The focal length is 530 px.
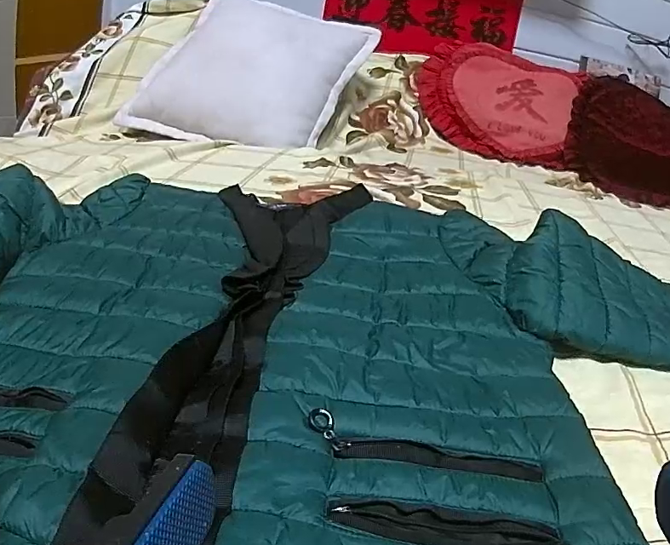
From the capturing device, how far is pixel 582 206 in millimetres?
771

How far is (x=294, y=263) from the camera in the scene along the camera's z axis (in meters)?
0.443

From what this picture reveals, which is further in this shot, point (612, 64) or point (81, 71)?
point (612, 64)

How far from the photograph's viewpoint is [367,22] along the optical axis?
1.230 meters

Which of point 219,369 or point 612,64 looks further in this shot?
point 612,64

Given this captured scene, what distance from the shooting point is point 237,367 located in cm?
30.8

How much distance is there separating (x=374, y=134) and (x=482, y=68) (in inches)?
13.36

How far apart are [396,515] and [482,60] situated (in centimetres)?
118.8

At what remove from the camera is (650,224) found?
742 mm

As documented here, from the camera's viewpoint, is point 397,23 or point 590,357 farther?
point 397,23

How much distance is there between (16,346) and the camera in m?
0.311

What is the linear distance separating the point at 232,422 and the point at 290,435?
1.25 inches

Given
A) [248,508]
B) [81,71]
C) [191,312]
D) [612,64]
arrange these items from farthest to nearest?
[612,64] → [81,71] → [191,312] → [248,508]

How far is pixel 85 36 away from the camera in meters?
1.281

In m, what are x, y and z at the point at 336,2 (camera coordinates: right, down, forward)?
(-0.020, -0.686, 1.214)

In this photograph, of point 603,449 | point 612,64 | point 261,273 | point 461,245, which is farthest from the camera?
point 612,64

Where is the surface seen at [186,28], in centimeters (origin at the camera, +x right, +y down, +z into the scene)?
(-35.7, -55.6, 108.3)

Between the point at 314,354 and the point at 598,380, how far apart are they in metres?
0.216

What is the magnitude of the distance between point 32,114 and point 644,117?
1469mm

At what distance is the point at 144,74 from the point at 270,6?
309mm

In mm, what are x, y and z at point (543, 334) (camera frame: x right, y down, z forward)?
(159, 47, 378)

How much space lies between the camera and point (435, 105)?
46.69 inches

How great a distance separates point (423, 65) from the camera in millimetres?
1204
